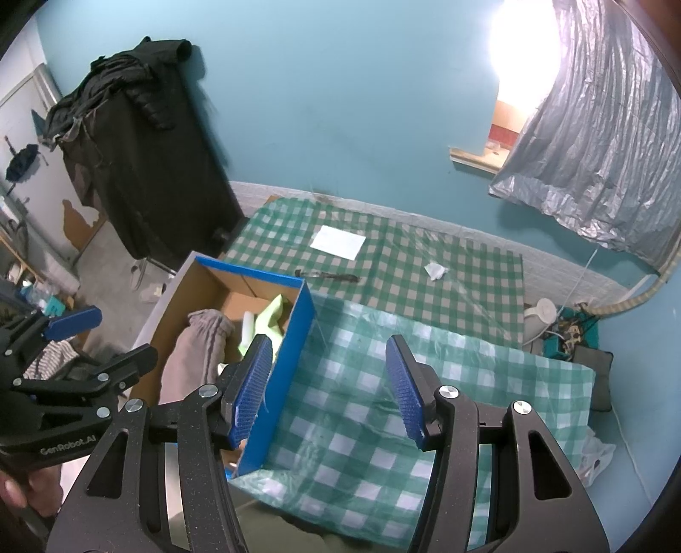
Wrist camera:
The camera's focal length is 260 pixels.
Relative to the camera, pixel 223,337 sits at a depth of 0.419 metres.
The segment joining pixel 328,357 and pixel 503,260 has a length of 0.811 metres.
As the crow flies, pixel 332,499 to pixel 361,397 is 0.182 metres.
